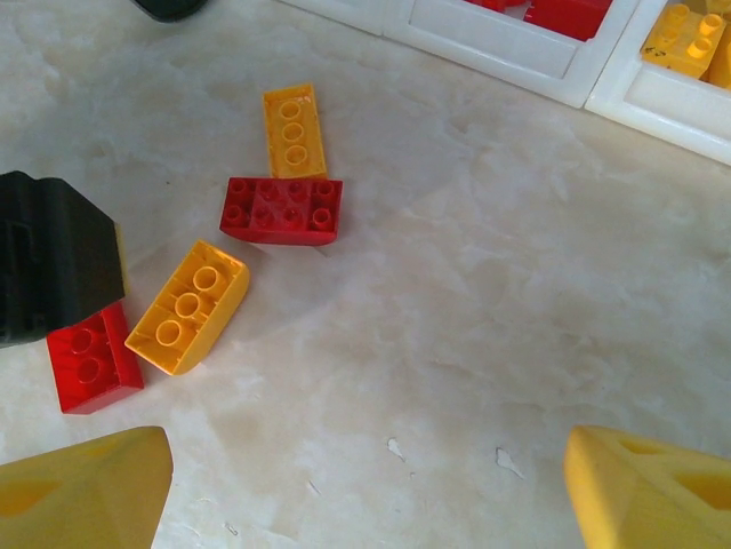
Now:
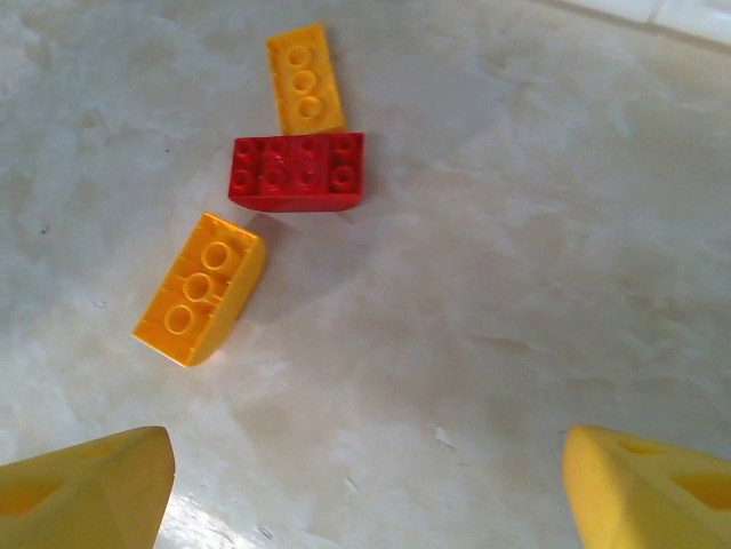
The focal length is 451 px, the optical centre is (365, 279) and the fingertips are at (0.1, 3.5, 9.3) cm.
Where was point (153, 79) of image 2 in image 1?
[160, 118]
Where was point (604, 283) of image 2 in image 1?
[539, 321]
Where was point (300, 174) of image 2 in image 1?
[284, 212]
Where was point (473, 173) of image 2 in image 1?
[435, 220]
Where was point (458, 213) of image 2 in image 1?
[419, 254]
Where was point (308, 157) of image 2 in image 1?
[293, 198]
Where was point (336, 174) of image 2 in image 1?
[316, 214]
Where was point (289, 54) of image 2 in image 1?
[283, 107]
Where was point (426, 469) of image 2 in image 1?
[378, 476]
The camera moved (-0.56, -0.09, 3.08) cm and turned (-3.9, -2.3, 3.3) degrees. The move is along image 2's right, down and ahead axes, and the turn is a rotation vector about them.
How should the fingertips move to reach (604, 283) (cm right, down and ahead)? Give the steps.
Match in image 1: (539, 321)
Lens distortion: small
Without the rotation = (539, 321) rotated by (3.9, 2.3, -3.3) degrees = (561, 280)
Shift in x = 561 − 604 = -43 px
Pixels from centre = 561 − 365 = 196 px
Depth = (focal length × move right − pixels from centre × move ahead) / shift = (451 × (-0.56) − 196 × 3.08) / (-43) = (-252.56 − 603.68) / (-43) = -856.24 / (-43) = 19.9 cm
Right of the camera = (x − centre x) × depth / focal length = (604 − 365) × 19.9 / 451 = 10.5 cm
Down from the camera = (y − centre y) × depth / focal length = (283 − 279) × 19.9 / 451 = 0.2 cm
Offset = (right, down, depth) − fingertips = (10.5, 0.2, 19.9) − (0.1, 3.5, 9.3) = (10.4, -3.3, 10.6) cm
Would closing now pinch that exact spot? no
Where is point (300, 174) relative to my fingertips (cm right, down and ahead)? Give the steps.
Match in image 1: (284, 212)
Lens distortion: small, but the point shifts too little to triangulate reliably
Depth by eye ≈ 20.3 cm
Right of the camera = (x − centre x) × depth / focal length = (300 − 365) × 20.3 / 451 = -2.9 cm
Down from the camera = (y − centre y) × depth / focal length = (174 − 279) × 20.3 / 451 = -4.7 cm
Offset = (right, down, depth) − fingertips = (-2.9, -4.7, 20.3) − (0.1, 3.5, 9.3) = (-3.0, -8.2, 11.0) cm
Would closing now pinch that exact spot? no
